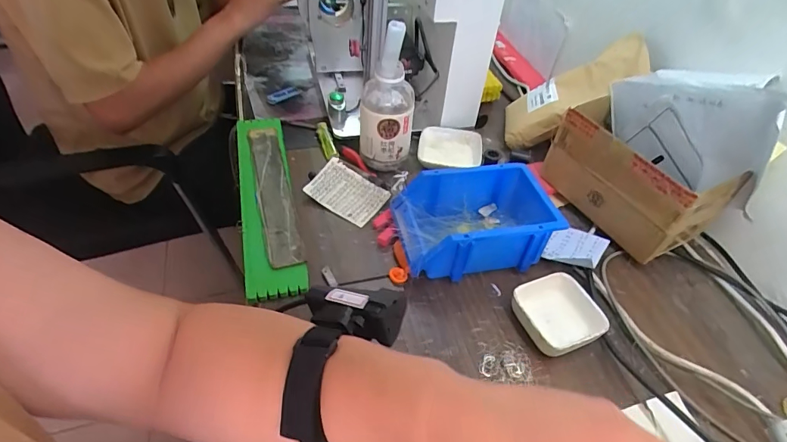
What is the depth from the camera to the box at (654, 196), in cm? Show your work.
Opposite edges: (558, 125), (722, 211)
Real span parallel to the image plane ≈ 24.6 cm
Apparent span = √((722 - 558)² + (211 - 125)²) = 185 px
Focal length ≈ 420 px
Distance from the camera = focal length × real span / apparent span = 420 × 24.6 / 185 = 55.8 cm
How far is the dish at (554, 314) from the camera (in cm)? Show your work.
Opposite edges: (536, 279), (582, 346)
Real span parallel to the image plane ≈ 9.0 cm
Apparent span = √((582 - 536)² + (346 - 279)²) = 81 px
Distance from the camera = focal length × real span / apparent span = 420 × 9.0 / 81 = 46.7 cm
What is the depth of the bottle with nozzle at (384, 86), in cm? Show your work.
Opposite edges: (390, 20), (386, 171)
Real span parallel to the image plane ≈ 21.2 cm
Apparent span = √((390 - 386)² + (171 - 20)²) = 151 px
Distance from the camera = focal length × real span / apparent span = 420 × 21.2 / 151 = 59.0 cm
